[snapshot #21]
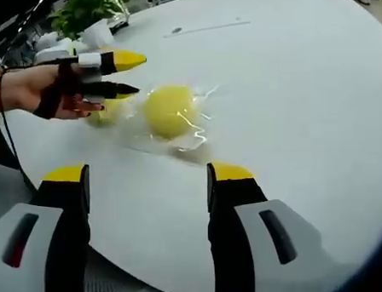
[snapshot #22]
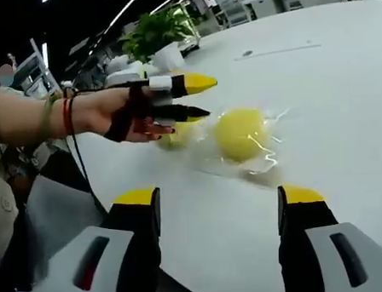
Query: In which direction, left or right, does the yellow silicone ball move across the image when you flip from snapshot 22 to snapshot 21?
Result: left
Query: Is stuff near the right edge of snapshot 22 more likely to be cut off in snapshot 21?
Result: no
